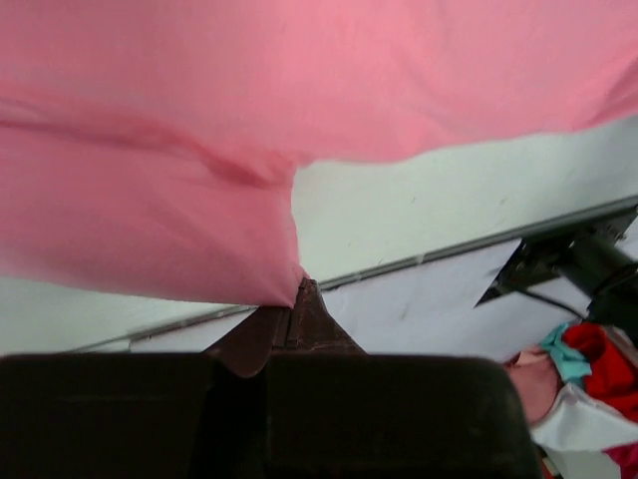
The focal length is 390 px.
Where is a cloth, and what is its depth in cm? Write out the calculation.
Position in the image: (572, 364)
Endpoints: (552, 331), (580, 386)
Size in the image = √((580 - 552)² + (386 - 331)²) = 62 px
Real size ≈ 10.6 cm
Depth = focal length · real size / size in the image = 390 · 10.6 / 62 = 66.7 cm
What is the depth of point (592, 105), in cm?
30.2
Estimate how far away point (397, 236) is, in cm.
32.7
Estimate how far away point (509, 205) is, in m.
0.366
